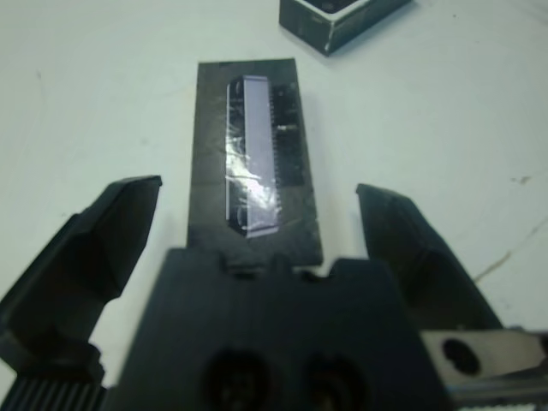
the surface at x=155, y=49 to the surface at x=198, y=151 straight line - 12.0 cm
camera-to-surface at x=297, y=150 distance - 11.1 cm
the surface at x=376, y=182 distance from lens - 13.6 cm
